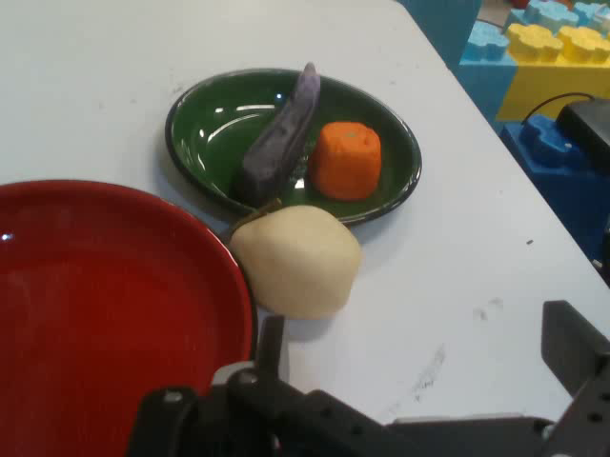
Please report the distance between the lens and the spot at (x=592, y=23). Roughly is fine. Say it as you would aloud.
one hundred fifty-one centimetres
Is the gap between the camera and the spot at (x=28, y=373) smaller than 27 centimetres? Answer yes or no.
no
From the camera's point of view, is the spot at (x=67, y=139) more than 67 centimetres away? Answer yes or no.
no
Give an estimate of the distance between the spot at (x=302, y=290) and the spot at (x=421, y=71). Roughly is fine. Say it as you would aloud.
forty-two centimetres
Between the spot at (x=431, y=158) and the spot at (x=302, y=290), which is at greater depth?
the spot at (x=431, y=158)
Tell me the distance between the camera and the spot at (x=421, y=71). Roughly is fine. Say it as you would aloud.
seventy centimetres
